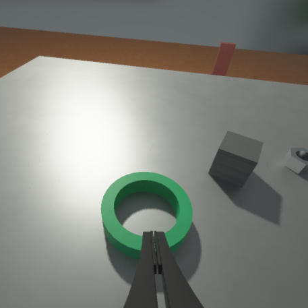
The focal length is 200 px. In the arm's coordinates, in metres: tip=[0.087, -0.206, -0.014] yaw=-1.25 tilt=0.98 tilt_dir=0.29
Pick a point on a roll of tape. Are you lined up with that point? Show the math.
Roll of tape: pixel (148, 185)
Going straight down, the gripper lands at: (147, 265)
Error right in the picture ≈ 0.003 m
Error up in the picture ≈ 0.095 m
Picture right, in the arm's axes = (cos(yaw), sin(yaw)) = (cos(-1.25), sin(-1.25)) = (0.315, -0.949)
Picture up, in the arm's axes = (-sin(yaw), cos(yaw)) = (0.949, 0.315)
Move = error right × picture right + error up × picture up = 0.003 × (0.315, -0.949) + 0.095 × (0.949, 0.315) = (0.091, 0.027) m
Goal = tip + move = (0.087, -0.206) + (0.091, 0.027) = (0.178, -0.179) m
Length of the move = √(0.091² + 0.027²) = 0.095 m
Lined up (within 0.02 m)? 0.095 ≥ 0.02, so no
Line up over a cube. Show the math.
Cube: pixel (236, 158)
Going straight down, the gripper lands at: (147, 265)
Error right in the picture ≈ 0.117 m
Error up in the picture ≈ 0.120 m
Picture right, in the arm's axes = (cos(yaw), sin(yaw)) = (cos(-1.25), sin(-1.25)) = (0.315, -0.949)
Picture up, in the arm's axes = (-sin(yaw), cos(yaw)) = (0.949, 0.315)
Move = error right × picture right + error up × picture up = 0.117 × (0.315, -0.949) + 0.120 × (0.949, 0.315) = (0.151, -0.073) m
Goal = tip + move = (0.087, -0.206) + (0.151, -0.073) = (0.238, -0.279) m
Length of the move = √(0.151² + (-0.073)²) = 0.168 m
Lined up before the move (within 0.02 m)? 0.168 ≥ 0.02, so no
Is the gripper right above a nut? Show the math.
Nut: pixel (300, 164)
Going straight down, the gripper lands at: (147, 265)
Error right in the picture ≈ 0.234 m
Error up in the picture ≈ 0.145 m
Picture right, in the arm's axes = (cos(yaw), sin(yaw)) = (cos(-1.25), sin(-1.25)) = (0.315, -0.949)
Picture up, in the arm's axes = (-sin(yaw), cos(yaw)) = (0.949, 0.315)
Move = error right × picture right + error up × picture up = 0.234 × (0.315, -0.949) + 0.145 × (0.949, 0.315) = (0.211, -0.176) m
Goal = tip + move = (0.087, -0.206) + (0.211, -0.176) = (0.298, -0.382) m
Length of the move = √(0.211² + (-0.176)²) = 0.275 m
Lined up (within 0.02 m)? 0.275 ≥ 0.02, so no
